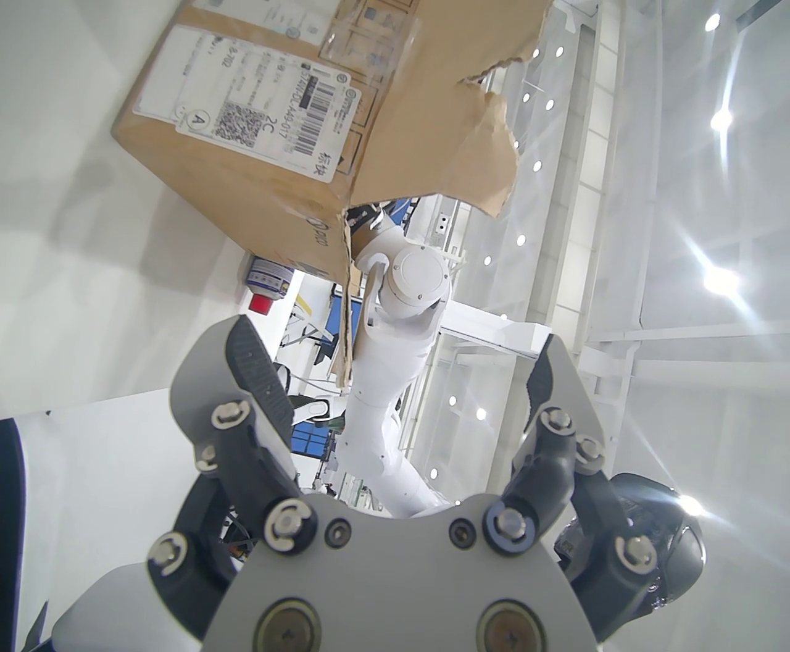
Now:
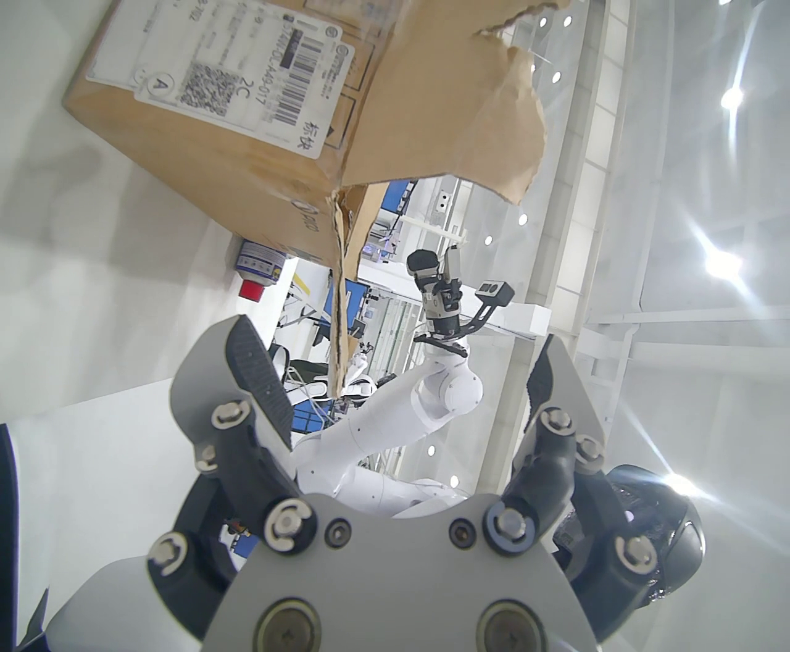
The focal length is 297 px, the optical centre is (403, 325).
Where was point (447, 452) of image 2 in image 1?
[450, 475]
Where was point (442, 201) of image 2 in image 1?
[441, 223]
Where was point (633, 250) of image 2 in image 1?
[631, 269]
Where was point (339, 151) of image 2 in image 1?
[348, 176]
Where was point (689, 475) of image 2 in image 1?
[697, 496]
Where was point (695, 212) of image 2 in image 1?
[690, 229]
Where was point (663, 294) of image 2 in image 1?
[663, 311]
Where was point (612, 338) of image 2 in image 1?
[614, 355]
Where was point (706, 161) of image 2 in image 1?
[699, 181]
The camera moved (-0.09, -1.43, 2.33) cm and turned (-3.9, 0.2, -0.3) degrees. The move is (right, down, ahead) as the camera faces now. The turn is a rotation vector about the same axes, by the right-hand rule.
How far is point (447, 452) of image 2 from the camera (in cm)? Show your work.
In image 1: (450, 475)
Lens distortion: small
Without the rotation = (450, 475) rotated by (3.9, -0.2, 0.3) degrees = (447, 451)
Shift in y = 451 - 452 = -1 px, too small to triangulate
Estimated depth ≈ 638.9 cm
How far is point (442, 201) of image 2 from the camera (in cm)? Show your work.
In image 1: (441, 223)
Lens distortion: small
Without the rotation = (441, 223) rotated by (3.9, -0.2, 0.3) degrees = (442, 200)
Shift in y = 200 - 201 = -1 px, too small to triangulate
Estimated depth ≈ 646.8 cm
